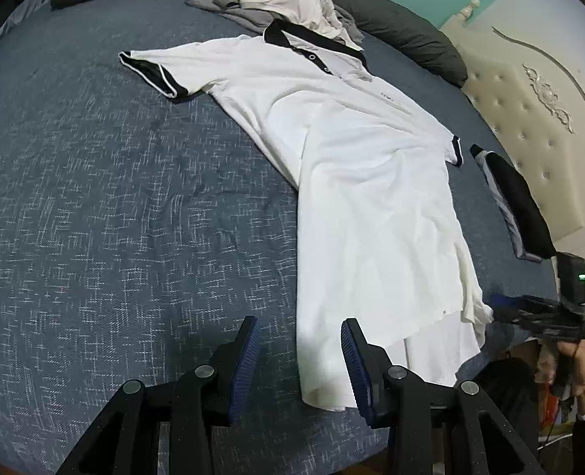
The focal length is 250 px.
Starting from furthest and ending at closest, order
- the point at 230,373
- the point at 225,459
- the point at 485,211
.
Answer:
the point at 485,211 > the point at 225,459 > the point at 230,373

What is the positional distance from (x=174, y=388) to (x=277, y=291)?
0.149 metres

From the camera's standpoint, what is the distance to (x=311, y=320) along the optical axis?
0.664 ft

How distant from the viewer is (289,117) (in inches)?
11.61

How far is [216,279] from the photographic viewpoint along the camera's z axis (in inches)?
7.56

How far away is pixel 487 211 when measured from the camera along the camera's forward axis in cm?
45.1

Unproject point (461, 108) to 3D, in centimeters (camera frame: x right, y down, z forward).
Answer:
(65.1, -52.2, 71.3)

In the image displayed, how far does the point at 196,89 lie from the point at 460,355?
479 millimetres

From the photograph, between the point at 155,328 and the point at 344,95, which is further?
the point at 344,95

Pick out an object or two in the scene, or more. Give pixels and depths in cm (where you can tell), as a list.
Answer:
- folded black garment (515, 206)
- white polo shirt (364, 190): 29.7 cm
- blue bedcover (114, 223): 17.4 cm
- cream tufted headboard (544, 120)
- dark pillow (401, 30)

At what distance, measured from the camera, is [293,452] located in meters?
0.147

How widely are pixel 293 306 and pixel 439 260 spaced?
0.732 ft

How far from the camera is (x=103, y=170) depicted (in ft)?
0.600

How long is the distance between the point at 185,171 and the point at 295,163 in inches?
4.64

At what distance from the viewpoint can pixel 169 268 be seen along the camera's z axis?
0.593 feet

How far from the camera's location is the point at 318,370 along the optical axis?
181 millimetres

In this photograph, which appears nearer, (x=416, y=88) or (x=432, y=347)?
(x=432, y=347)

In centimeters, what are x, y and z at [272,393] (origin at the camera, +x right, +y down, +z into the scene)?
(-1.7, 12.0, 16.5)
